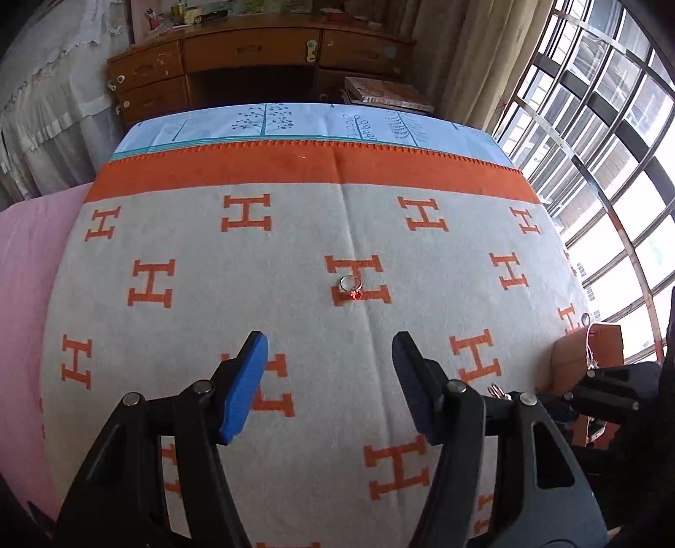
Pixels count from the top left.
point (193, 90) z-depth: 74.3 cm
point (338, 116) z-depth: 34.0 cm
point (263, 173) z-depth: 25.5 cm
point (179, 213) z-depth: 21.9 cm
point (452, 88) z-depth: 55.9 cm
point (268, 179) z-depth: 25.2 cm
